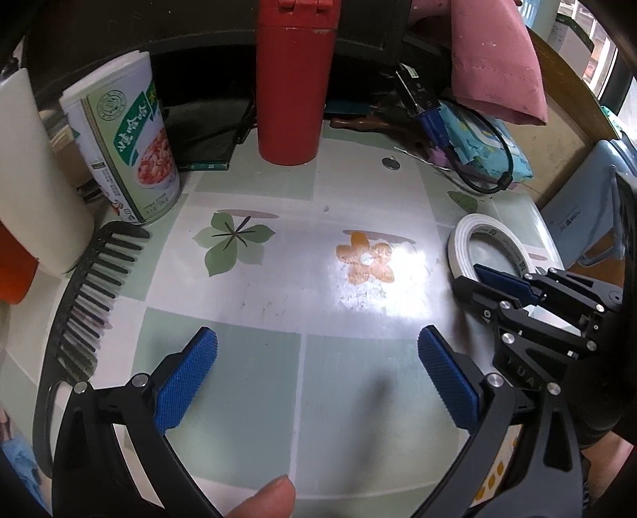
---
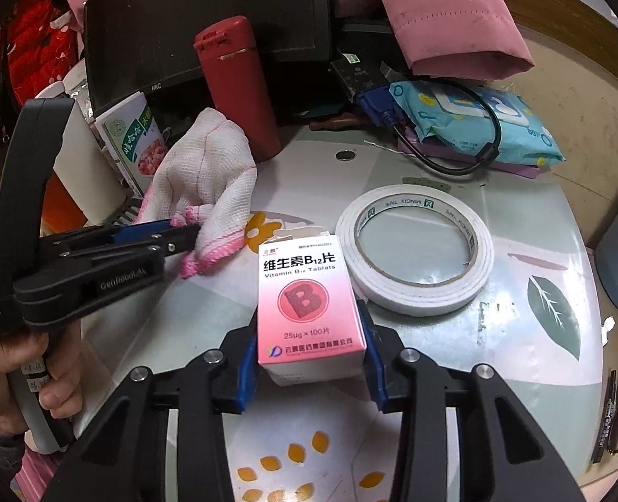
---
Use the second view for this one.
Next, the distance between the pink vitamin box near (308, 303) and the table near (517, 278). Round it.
Approx. 5 in
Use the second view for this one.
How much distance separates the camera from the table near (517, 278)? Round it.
Approx. 5 in
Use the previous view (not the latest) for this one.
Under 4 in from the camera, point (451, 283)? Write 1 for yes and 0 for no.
0
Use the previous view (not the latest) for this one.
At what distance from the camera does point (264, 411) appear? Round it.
Approx. 4 in
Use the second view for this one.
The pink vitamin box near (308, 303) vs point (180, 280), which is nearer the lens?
The pink vitamin box near (308, 303)
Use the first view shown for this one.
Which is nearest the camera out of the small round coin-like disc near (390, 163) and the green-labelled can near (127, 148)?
The green-labelled can
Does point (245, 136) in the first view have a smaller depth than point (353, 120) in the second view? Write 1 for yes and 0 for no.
1
